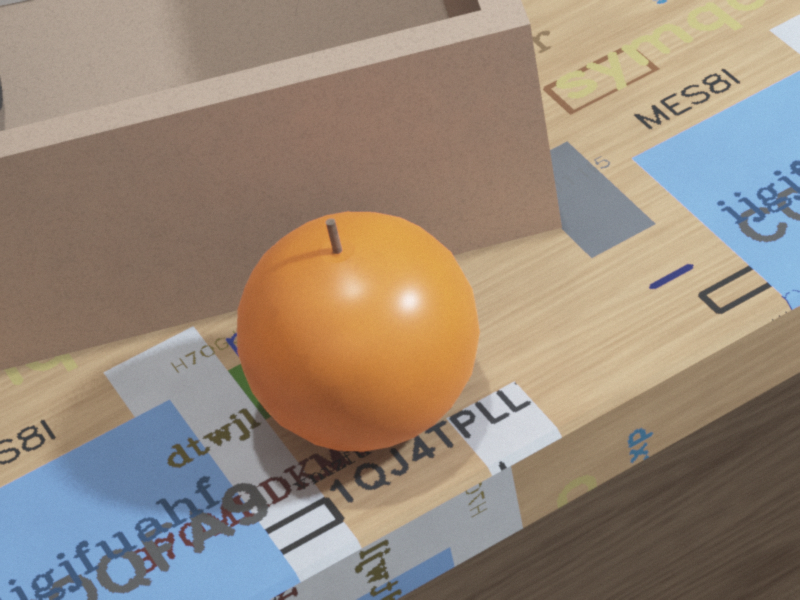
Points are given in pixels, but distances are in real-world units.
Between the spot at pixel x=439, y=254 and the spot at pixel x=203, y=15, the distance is 20 centimeters.
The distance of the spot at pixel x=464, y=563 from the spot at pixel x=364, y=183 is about 79 centimeters.
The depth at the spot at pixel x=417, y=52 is 61 centimeters.
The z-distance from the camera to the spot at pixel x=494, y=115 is 63 centimeters.
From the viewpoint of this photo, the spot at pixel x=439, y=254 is 59 centimeters away.
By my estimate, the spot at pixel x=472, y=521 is 61 centimeters from the camera.
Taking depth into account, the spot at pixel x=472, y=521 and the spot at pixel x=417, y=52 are 13 centimeters apart.
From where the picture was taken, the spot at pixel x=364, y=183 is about 63 centimeters away.
